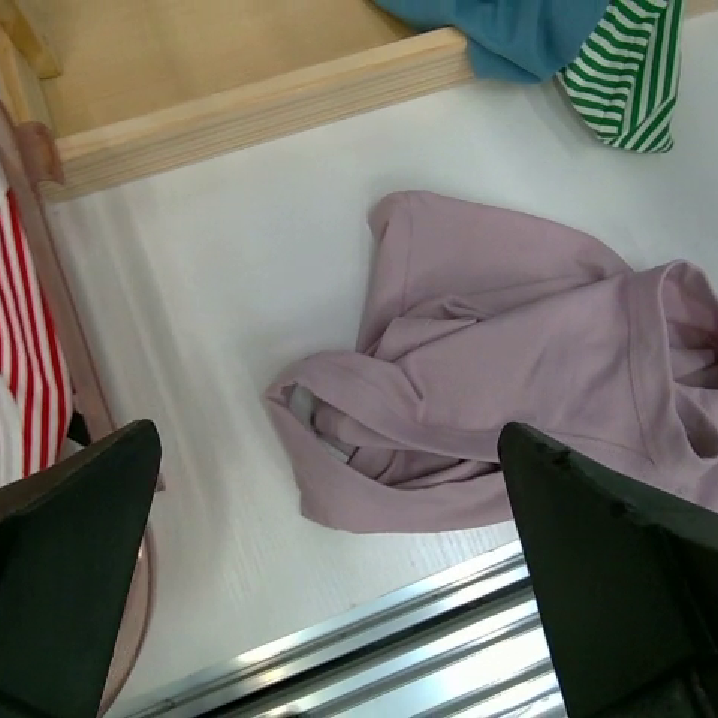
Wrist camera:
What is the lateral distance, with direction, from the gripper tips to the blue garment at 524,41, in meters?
Close to 0.124 m right.
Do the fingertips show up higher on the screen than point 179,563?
Yes.
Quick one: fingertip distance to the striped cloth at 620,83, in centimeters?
40.4 cm from the fingertips.
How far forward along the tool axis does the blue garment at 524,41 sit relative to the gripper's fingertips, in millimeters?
Looks like 341 mm.
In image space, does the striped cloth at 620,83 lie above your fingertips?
Yes.
